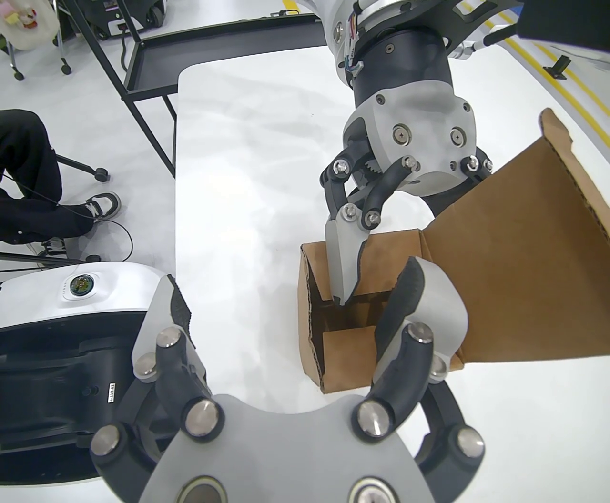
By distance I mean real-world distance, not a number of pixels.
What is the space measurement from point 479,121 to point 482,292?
13.29 inches

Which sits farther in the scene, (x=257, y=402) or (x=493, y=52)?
(x=493, y=52)

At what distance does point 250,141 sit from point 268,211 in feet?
0.35

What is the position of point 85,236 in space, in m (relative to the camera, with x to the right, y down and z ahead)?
(-0.807, -0.074, 0.878)

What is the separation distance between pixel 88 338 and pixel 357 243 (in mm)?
670

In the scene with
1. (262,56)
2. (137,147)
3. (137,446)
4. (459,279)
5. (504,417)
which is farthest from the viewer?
(137,147)

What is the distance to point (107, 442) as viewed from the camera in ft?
0.20

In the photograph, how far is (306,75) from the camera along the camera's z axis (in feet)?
1.12

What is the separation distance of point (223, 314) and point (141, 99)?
2.630 feet

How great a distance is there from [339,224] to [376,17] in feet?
0.37

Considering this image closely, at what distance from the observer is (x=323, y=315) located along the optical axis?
0.449 ft

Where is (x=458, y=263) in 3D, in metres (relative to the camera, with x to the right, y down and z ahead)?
(0.085, 0.004, 0.117)

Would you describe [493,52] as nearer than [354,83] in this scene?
No

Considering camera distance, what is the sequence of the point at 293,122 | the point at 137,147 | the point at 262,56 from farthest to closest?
1. the point at 137,147
2. the point at 262,56
3. the point at 293,122

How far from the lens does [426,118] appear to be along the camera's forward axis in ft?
0.40

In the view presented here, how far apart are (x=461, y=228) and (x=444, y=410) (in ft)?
0.28

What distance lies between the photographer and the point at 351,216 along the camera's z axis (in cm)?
12.4

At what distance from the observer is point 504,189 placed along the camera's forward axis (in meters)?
0.09

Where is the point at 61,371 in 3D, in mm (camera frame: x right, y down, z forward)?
(-504, 248, 482)

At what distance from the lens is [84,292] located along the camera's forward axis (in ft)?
1.52

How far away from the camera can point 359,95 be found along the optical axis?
0.14 m

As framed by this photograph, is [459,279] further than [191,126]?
No

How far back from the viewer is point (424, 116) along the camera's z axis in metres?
0.12
